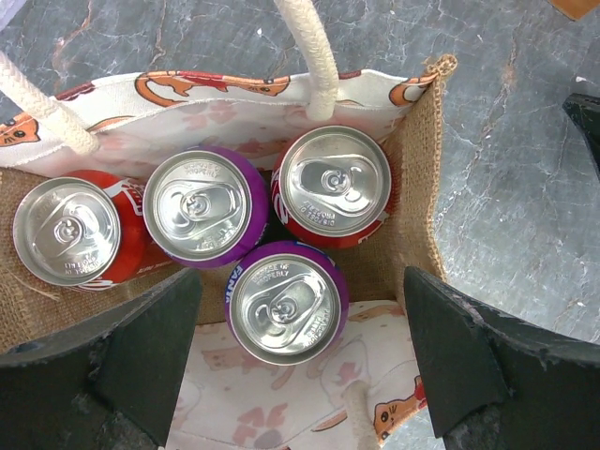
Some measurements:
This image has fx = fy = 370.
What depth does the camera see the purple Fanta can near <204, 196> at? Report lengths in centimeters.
Around 17.7 centimeters
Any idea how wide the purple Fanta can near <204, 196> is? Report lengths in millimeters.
Around 60 millimeters
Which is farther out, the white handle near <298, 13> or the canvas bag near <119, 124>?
The canvas bag
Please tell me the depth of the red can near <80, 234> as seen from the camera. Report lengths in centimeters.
Around 17.8 centimeters
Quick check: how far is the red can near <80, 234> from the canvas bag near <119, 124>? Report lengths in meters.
Around 0.058 meters
